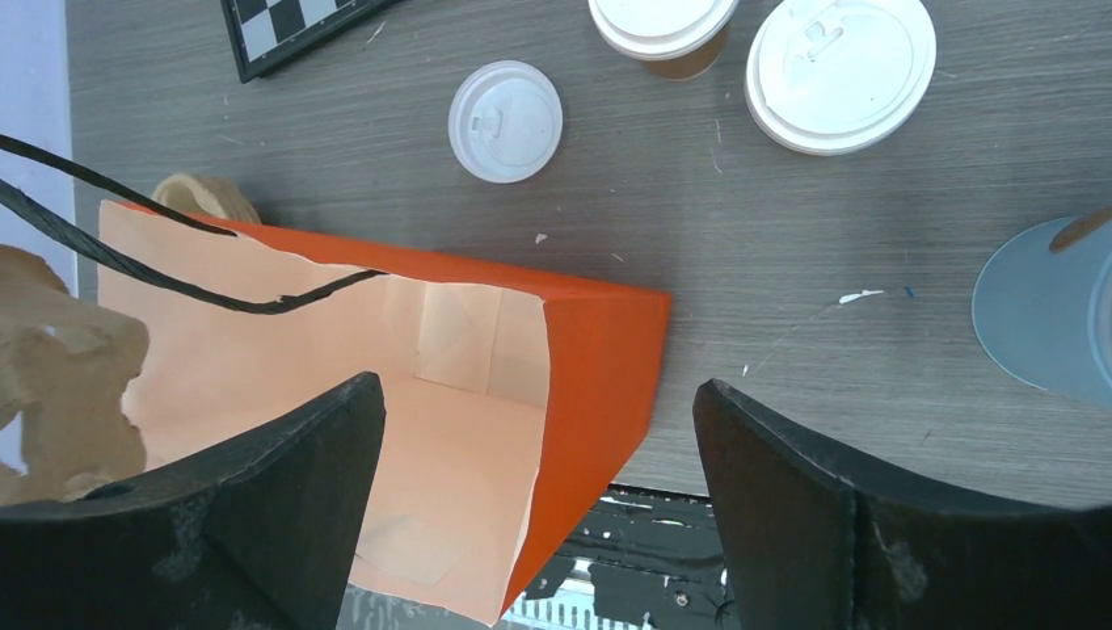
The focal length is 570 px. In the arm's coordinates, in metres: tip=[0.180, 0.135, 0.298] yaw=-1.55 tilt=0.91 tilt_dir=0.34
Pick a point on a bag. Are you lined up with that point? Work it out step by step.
Bag: at (512, 353)
Where the gripper would land if lowered vertically: (689, 338)
Offset right in the image ≈ -0.143 m
Offset up in the image ≈ -0.015 m
Image right, in the arm's axes = (cos(yaw), sin(yaw)) = (cos(-1.55), sin(-1.55)) = (0.021, -1.000)
Image up, in the arm's axes = (-sin(yaw), cos(yaw)) = (1.000, 0.021)
Move = offset right · image right + offset up · image up = -0.143 · (0.021, -1.000) + (-0.015) · (1.000, 0.021) = (-0.018, 0.143) m
New position = tip + move = (0.180, 0.135) + (-0.018, 0.143) = (0.162, 0.278) m
Distance to move = √((-0.018)² + 0.143²) = 0.144 m
Lined up (within 0.02 m)? 0.144 ≥ 0.02, so no
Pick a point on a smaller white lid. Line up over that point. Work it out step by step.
Smaller white lid: at (655, 29)
Where the gripper would land if lowered vertically: (689, 338)
Offset right in the image ≈ -0.005 m
Offset up in the image ≈ 0.179 m
Image right, in the arm's axes = (cos(yaw), sin(yaw)) = (cos(-1.55), sin(-1.55)) = (0.021, -1.000)
Image up, in the arm's axes = (-sin(yaw), cos(yaw)) = (1.000, 0.021)
Move = offset right · image right + offset up · image up = -0.005 · (0.021, -1.000) + 0.179 · (1.000, 0.021) = (0.179, 0.009) m
New position = tip + move = (0.180, 0.135) + (0.179, 0.009) = (0.359, 0.144) m
Distance to move = √(0.179² + 0.009²) = 0.179 m
Already lined up (within 0.02 m)? 0.179 ≥ 0.02, so no
